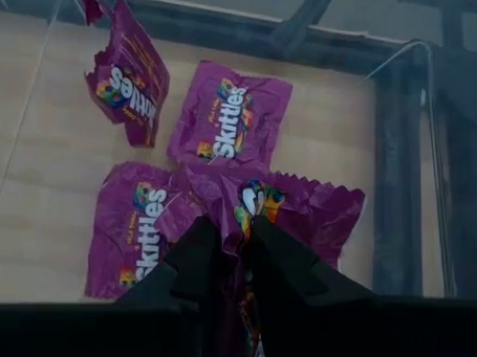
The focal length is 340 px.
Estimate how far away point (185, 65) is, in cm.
26.2
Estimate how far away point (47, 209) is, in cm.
22.6
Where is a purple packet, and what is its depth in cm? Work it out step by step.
Pixel: (234, 106)
Edge pixels: (182, 107), (276, 135)
Apparent size = √((276 - 182)² + (135 - 107)²) = 98 px
Real size ≈ 6.9 cm
Distance from the camera = focal length · real size / apparent size = 340 · 6.9 / 98 = 23.9 cm
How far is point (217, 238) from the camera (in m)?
0.092
